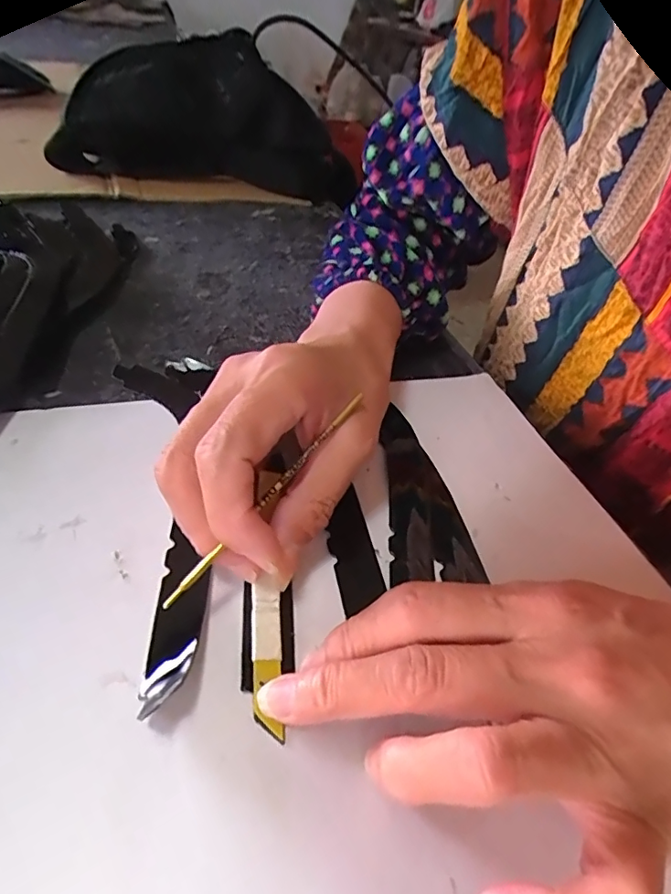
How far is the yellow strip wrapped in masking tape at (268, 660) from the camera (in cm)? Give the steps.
Edges: (263, 577), (269, 734)
Real span ≈ 5.3 cm
Span in the image = √((269 - 263)² + (734 - 577)²) = 157 px
Focal length ≈ 530 px
Distance from the camera = focal length · real span / span in the image = 530 · 5.3 / 157 = 17.9 cm
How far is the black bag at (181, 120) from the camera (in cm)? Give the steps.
Edges: (45, 146), (357, 187)
Real span ≈ 31.5 cm
Span in the image = √((357 - 45)² + (187 - 146)²) = 315 px
Distance from the camera = focal length · real span / span in the image = 530 · 31.5 / 315 = 53.0 cm
